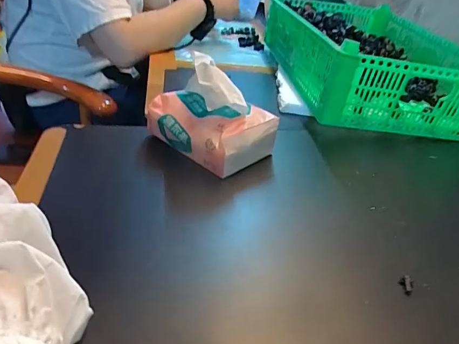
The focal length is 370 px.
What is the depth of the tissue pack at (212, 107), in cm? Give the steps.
Edges: (165, 92), (251, 165)
True size ≈ 13.7 cm
Size in the image = √((251 - 165)² + (165 - 92)²) = 113 px
Distance from the camera = focal length · true size / size in the image = 370 · 13.7 / 113 = 44.9 cm
